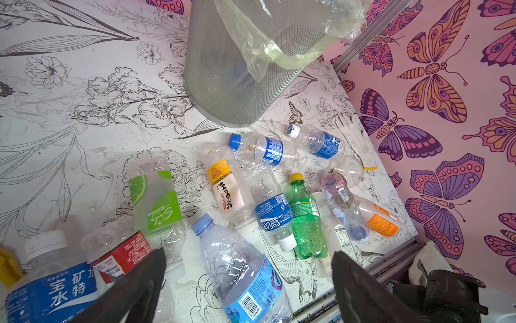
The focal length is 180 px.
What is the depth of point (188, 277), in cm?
27.8
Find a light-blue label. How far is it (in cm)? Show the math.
Location: (275, 213)
Edge pixels: (259, 219), (289, 206)
Size in pixels = sqrt((289 - 259)^2 + (219 - 206)^2) = 33 px
Physical size: about 6.0 cm
Distance from the camera = focal length * physical size / size in pixels = 180 * 6.0 / 33 = 32.7 cm
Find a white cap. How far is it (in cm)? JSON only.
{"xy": [49, 241], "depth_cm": 19.6}
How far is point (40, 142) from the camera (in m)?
0.262
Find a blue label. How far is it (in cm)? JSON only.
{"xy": [326, 153], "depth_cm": 48.7}
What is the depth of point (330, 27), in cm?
19.9
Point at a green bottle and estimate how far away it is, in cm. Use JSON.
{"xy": [310, 240], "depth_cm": 33.4}
